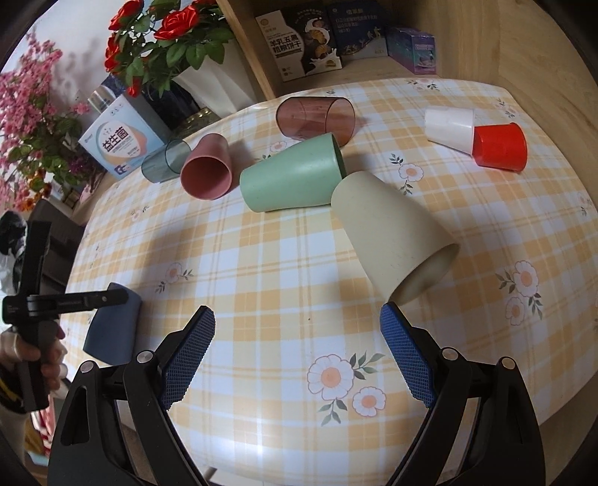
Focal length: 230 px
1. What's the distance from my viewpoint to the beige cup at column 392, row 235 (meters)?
0.135 m
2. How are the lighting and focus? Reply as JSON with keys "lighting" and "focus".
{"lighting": "bright", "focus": "mostly sharp"}
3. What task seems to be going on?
Picking up or sorting cups
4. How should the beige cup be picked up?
Grip it gently around its sides so that it doesn't roll away.
